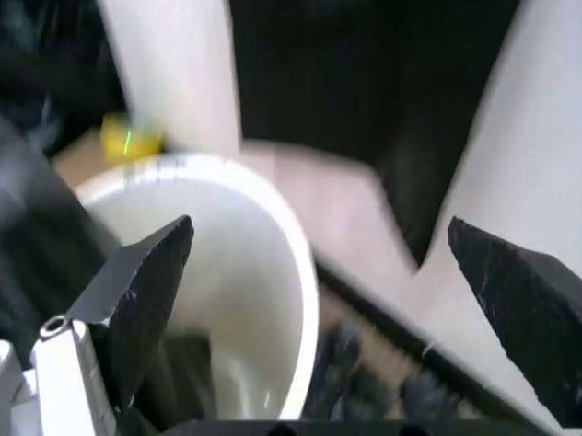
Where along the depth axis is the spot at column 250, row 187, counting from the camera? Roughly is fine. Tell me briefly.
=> The camera is separated from the spot at column 250, row 187 by 28 centimetres.
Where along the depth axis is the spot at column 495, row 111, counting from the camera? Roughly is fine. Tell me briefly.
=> The camera is separated from the spot at column 495, row 111 by 26 centimetres.
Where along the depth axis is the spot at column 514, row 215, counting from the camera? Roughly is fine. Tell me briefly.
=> The camera is separated from the spot at column 514, row 215 by 28 centimetres.
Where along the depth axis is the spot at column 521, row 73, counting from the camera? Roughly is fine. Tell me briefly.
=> The camera is separated from the spot at column 521, row 73 by 24 centimetres.
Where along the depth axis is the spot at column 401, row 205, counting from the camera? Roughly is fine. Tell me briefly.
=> The camera is separated from the spot at column 401, row 205 by 30 centimetres.
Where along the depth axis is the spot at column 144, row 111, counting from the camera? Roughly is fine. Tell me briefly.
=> The camera is separated from the spot at column 144, row 111 by 72 centimetres.
